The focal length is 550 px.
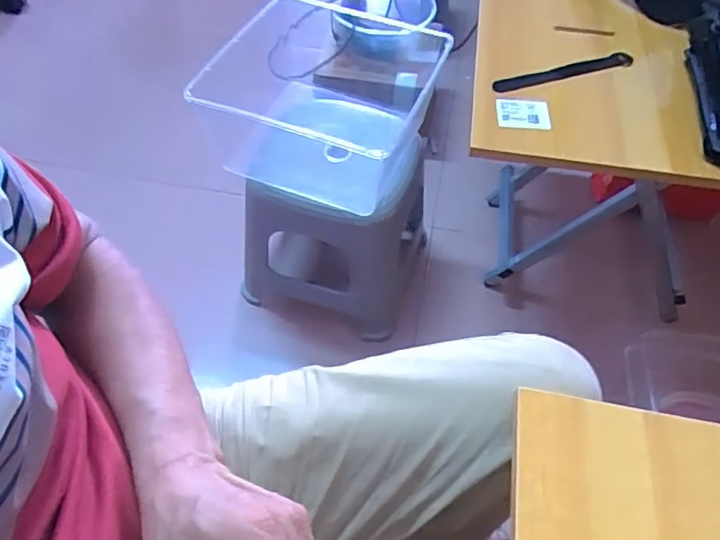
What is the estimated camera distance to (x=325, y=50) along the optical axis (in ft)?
3.986

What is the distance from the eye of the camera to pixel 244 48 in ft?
3.047

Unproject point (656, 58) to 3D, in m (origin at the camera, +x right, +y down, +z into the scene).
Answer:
(0.436, -0.311, 0.825)

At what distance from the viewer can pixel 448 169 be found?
4.385 feet

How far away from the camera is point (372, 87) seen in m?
1.220

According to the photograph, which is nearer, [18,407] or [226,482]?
[18,407]

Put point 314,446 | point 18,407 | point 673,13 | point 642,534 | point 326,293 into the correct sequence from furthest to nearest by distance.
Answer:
point 326,293 > point 673,13 > point 314,446 > point 642,534 > point 18,407

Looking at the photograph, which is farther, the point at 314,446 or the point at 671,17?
the point at 671,17

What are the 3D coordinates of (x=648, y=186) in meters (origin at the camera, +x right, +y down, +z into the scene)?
(0.438, -0.127, 0.849)

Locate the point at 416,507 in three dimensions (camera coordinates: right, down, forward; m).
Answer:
(0.048, 0.201, 0.464)

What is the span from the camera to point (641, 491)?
397 millimetres

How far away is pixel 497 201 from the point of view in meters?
1.238

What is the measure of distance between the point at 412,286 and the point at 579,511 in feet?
2.715

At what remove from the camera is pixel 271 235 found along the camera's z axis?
2.960 feet

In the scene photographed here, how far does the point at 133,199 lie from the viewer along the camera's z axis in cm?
136.4

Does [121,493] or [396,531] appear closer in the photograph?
[121,493]

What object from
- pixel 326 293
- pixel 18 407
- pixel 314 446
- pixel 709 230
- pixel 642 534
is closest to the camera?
pixel 18 407

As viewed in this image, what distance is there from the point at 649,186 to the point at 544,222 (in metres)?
0.454

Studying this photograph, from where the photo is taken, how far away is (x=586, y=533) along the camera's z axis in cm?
38.3

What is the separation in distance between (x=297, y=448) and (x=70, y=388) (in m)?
0.193

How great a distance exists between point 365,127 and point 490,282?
1.335 ft

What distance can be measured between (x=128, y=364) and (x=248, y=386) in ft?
0.539

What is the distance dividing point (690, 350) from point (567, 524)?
0.623m
